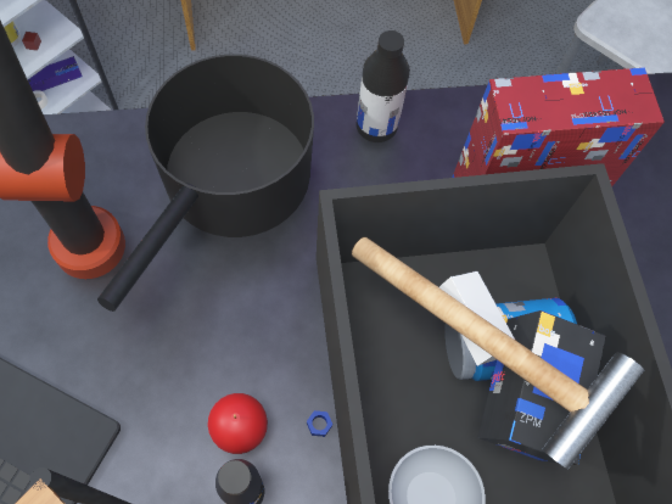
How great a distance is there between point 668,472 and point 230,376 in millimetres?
458

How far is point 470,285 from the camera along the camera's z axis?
28.26 inches

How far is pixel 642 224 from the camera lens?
3.025ft

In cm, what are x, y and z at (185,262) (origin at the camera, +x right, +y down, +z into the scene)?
(-18.9, 1.3, 87.0)

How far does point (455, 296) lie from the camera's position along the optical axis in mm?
710

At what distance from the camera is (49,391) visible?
2.564ft

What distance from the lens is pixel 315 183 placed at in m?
0.926

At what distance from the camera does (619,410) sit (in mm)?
747

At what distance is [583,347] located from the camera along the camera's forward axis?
2.271 ft

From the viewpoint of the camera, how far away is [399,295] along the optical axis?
2.828ft

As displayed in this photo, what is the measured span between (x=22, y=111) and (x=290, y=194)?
1.099 ft

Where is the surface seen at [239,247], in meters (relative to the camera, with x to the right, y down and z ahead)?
(-0.123, -0.006, 0.882)

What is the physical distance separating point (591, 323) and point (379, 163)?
33.4 cm

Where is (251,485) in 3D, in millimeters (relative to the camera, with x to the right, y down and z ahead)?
(-81, 222, 659)

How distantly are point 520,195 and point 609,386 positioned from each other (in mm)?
234

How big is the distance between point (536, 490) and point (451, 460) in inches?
3.95

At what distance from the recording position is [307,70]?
2177mm
